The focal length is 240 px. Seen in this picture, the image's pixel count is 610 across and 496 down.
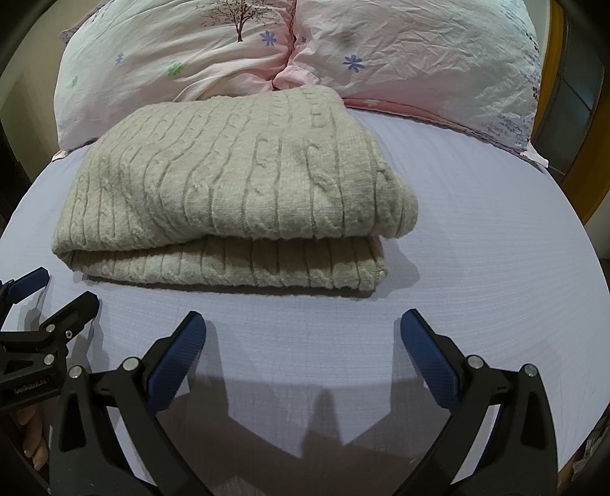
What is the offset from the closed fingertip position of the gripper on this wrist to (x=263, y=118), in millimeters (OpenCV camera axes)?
(-27, -125, 9)

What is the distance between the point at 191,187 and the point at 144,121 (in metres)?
0.115

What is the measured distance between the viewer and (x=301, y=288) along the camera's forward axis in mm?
123

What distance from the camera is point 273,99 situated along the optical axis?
163 millimetres

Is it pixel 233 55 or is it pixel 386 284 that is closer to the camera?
pixel 386 284

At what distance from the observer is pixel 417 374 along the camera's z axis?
3.77 inches

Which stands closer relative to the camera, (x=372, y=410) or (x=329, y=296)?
(x=372, y=410)

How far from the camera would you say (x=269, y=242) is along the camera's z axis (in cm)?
11.2

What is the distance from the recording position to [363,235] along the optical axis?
0.100 m

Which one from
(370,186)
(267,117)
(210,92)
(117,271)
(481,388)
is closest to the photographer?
(481,388)

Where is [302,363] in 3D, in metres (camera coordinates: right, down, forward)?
(0.000, 0.052, 0.102)

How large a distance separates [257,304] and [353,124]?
0.347ft

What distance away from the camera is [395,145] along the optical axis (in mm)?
212

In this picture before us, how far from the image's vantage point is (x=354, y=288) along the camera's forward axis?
11.3 cm

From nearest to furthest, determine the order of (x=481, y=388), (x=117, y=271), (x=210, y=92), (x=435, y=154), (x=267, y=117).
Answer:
(x=481, y=388)
(x=117, y=271)
(x=267, y=117)
(x=435, y=154)
(x=210, y=92)

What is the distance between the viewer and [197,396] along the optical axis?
90mm

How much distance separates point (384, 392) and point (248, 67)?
0.349m

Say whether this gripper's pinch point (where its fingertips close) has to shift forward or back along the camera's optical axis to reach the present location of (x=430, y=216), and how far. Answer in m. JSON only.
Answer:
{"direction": "forward", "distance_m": 0.026}

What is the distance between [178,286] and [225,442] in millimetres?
89

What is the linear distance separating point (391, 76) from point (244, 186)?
10.28 inches

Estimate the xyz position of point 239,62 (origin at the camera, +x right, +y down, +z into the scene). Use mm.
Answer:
(-82, -244, 223)

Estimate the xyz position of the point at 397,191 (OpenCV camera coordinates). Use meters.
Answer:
(0.038, -0.024, 0.087)

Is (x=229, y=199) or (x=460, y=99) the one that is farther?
(x=460, y=99)

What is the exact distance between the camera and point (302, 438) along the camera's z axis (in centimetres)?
8.1

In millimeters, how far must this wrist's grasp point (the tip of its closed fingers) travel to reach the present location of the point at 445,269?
94

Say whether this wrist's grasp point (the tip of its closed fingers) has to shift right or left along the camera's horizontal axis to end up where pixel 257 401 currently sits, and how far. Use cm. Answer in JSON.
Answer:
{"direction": "left", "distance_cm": 2.2}

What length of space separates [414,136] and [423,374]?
9.91 inches
